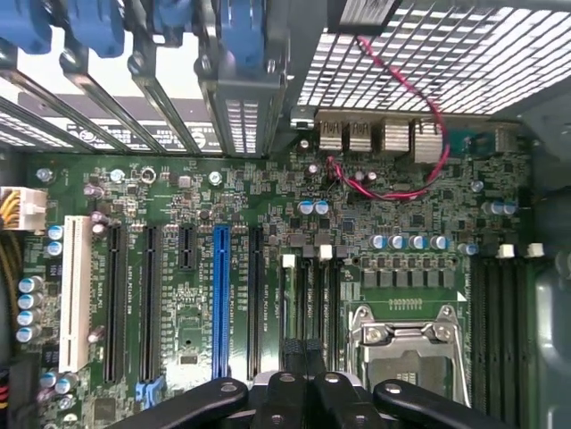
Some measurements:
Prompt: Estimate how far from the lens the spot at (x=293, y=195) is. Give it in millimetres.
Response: 221 mm

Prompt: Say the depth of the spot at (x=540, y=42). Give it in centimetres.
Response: 12.1 cm

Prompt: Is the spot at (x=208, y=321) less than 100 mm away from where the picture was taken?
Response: Nope

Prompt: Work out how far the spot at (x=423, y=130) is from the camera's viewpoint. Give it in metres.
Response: 0.200 m

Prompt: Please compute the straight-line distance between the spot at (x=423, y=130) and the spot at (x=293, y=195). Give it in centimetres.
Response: 8.5 cm

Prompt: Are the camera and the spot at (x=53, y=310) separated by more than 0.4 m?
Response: Nope

